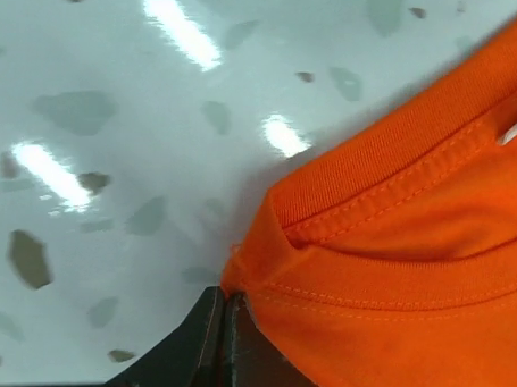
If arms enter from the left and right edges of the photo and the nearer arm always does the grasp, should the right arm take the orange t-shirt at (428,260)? yes
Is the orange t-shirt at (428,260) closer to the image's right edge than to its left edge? yes
